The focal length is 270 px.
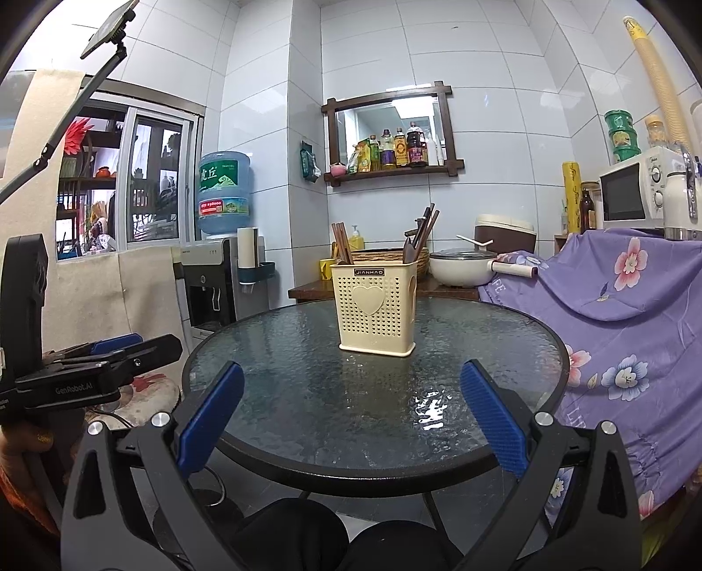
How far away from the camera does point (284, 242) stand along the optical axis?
1.219m

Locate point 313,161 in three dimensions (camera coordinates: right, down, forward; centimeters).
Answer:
(-19.2, -61.6, 126.4)

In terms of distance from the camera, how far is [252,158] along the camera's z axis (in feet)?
3.977

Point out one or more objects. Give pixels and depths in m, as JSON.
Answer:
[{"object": "white pot", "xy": [461, 268], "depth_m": 0.920}]

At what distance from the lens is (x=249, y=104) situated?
3.848ft

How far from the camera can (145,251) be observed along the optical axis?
3.086 ft

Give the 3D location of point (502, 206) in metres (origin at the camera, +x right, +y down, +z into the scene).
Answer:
(0.783, -0.398, 1.205)

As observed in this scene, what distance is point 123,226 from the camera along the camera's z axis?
83.4 centimetres

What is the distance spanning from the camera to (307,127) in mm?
1291

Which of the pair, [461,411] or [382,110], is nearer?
[461,411]

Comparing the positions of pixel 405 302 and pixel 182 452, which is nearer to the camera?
pixel 182 452

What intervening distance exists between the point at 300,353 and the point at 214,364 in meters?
0.165

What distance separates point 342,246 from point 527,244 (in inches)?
36.49

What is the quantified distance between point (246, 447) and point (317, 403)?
113mm

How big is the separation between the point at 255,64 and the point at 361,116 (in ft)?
2.417

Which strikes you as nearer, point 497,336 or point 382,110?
point 497,336

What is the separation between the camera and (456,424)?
0.814ft

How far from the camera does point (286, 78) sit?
3.520 feet
